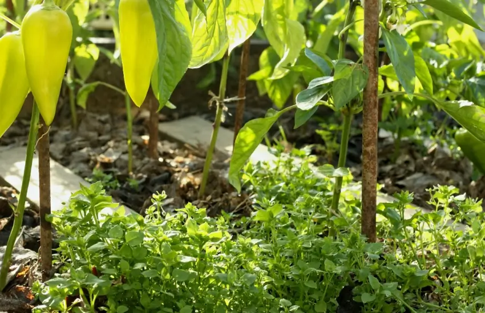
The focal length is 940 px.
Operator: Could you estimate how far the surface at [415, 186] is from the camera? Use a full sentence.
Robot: Seen from the camera, the surface at [415, 186] lies at a depth of 149.8 centimetres.
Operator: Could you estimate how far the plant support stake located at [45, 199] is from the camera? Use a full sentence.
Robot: Seen from the camera, the plant support stake located at [45, 199] lies at a depth of 97.9 centimetres.
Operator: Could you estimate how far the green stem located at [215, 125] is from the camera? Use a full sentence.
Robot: Seen from the camera, the green stem located at [215, 125] lies at a depth of 128.1 centimetres.
